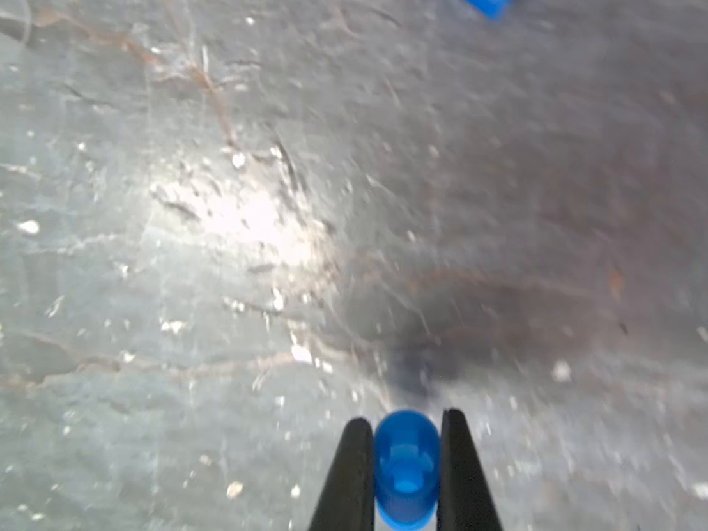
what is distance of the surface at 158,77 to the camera roughly 3.5 inches
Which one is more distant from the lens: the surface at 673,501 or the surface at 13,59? the surface at 673,501
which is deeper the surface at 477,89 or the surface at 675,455 the surface at 675,455
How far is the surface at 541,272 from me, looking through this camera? roughly 3.6 inches
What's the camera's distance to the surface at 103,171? roughly 4.0 inches
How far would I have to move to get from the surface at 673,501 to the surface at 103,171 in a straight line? roughly 6.4 inches
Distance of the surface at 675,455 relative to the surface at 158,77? roughly 5.8 inches
